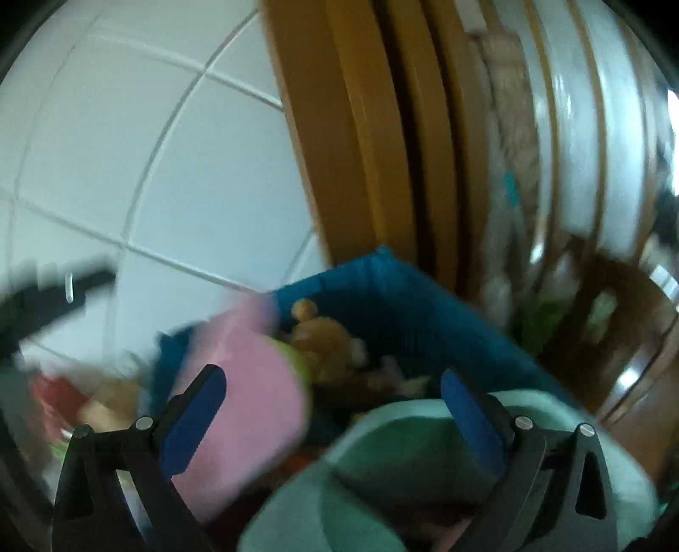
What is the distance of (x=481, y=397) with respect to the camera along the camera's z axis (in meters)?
0.080

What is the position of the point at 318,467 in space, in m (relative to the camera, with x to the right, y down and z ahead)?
(-0.011, 0.121, 0.149)

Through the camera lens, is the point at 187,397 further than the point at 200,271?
No

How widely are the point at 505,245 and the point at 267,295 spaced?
0.683 meters

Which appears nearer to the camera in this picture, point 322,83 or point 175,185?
point 322,83

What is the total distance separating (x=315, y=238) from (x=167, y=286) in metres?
0.368

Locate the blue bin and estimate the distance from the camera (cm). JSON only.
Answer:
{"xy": [395, 297], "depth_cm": 37.7}

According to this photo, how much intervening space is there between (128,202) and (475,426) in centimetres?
62.5

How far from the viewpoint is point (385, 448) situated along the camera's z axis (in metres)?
0.136

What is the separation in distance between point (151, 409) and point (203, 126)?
1.635ft

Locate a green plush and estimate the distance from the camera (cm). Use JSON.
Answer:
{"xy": [408, 463], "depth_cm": 12.8}

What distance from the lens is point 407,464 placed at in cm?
12.8

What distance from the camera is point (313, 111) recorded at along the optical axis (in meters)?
0.380

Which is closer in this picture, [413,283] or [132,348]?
[413,283]

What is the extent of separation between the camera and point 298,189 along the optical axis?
1.779 ft

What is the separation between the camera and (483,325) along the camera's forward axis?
21.7 centimetres

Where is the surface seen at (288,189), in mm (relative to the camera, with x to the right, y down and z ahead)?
(-99, -216, 534)

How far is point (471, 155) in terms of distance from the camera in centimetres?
49.2

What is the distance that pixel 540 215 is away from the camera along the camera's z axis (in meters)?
0.640

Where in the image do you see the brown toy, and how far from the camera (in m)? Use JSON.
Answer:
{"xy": [322, 339], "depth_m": 0.313}
